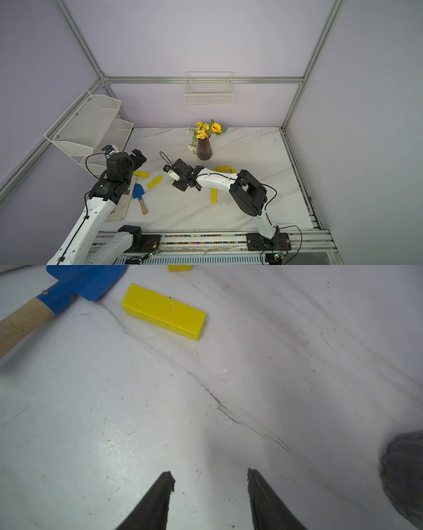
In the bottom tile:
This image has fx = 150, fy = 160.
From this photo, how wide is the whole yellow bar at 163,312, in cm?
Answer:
3.5cm
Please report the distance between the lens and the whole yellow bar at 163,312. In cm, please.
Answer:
16.9cm
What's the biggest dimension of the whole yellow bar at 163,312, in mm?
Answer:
94mm
